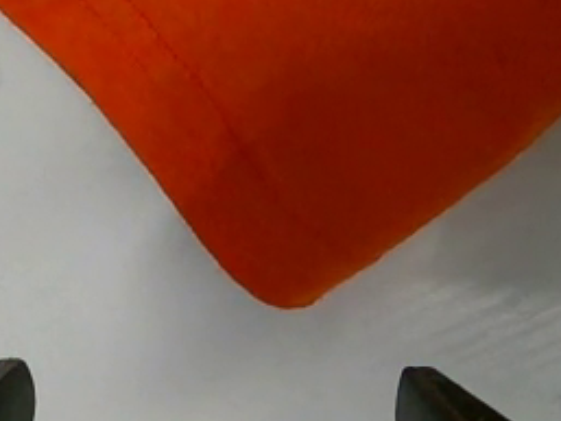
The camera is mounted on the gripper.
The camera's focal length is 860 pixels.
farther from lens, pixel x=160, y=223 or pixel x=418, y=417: pixel x=160, y=223
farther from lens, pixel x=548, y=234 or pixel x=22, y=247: pixel x=22, y=247
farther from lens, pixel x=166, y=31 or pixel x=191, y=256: pixel x=191, y=256
